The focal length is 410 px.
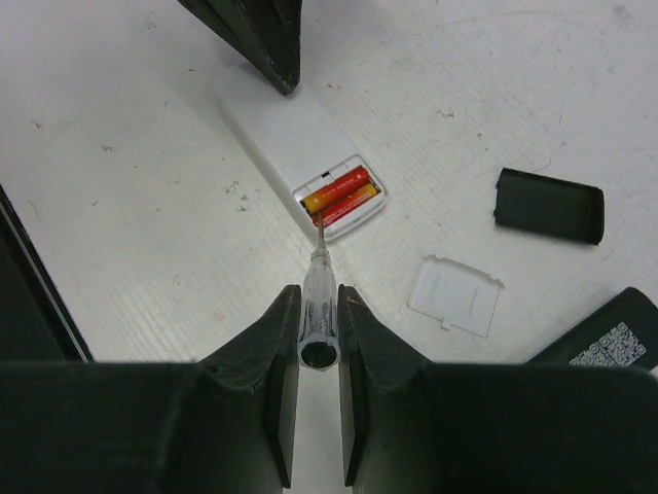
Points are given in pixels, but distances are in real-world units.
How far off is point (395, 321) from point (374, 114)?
0.14 m

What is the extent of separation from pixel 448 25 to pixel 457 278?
19.5 centimetres

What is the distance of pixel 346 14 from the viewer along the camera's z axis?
0.30 m

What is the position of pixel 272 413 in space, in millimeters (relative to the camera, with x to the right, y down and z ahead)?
(-8, 26, 62)

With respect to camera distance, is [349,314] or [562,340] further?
[562,340]

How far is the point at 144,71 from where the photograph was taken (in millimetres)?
281

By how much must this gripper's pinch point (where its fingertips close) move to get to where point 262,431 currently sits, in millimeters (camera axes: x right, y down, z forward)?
(-6, 7, -94)

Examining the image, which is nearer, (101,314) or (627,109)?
(101,314)

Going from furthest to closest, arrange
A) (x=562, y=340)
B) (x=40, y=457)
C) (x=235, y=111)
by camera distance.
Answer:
(x=235, y=111) → (x=562, y=340) → (x=40, y=457)

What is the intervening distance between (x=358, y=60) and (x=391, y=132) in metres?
0.06

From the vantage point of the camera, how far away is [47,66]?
0.28 m

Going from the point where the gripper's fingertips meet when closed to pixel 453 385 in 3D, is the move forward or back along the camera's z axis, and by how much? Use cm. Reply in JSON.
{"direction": "back", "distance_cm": 11.6}

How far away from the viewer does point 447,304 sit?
232 millimetres

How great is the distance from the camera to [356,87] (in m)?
0.28

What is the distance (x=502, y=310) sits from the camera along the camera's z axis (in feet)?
0.76

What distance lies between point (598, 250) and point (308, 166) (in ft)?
0.60

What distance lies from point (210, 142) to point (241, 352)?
8.21 inches

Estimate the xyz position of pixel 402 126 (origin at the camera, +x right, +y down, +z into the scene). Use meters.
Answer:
(0.051, -0.080, 0.271)

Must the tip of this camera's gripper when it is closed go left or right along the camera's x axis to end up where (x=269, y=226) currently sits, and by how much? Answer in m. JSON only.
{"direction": "left", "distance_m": 0.032}

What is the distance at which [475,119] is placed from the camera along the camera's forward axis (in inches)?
10.78

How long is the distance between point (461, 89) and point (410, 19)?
7.1cm

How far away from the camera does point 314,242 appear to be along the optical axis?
0.24 m

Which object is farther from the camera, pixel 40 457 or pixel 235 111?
pixel 235 111

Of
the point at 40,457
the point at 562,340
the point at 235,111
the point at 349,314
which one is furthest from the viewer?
the point at 235,111

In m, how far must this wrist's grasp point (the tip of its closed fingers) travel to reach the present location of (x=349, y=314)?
0.04

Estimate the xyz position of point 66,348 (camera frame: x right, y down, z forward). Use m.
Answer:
(-0.144, 0.057, 0.222)

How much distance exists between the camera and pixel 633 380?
3.4cm
